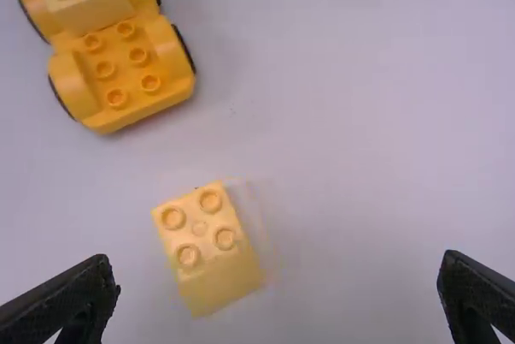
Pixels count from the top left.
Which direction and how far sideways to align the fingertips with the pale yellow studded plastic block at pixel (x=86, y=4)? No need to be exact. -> Left by 83 mm.
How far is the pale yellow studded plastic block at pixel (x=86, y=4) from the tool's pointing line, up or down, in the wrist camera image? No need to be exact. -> Up by 66 mm.
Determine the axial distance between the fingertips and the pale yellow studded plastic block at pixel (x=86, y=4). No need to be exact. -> 87 mm.
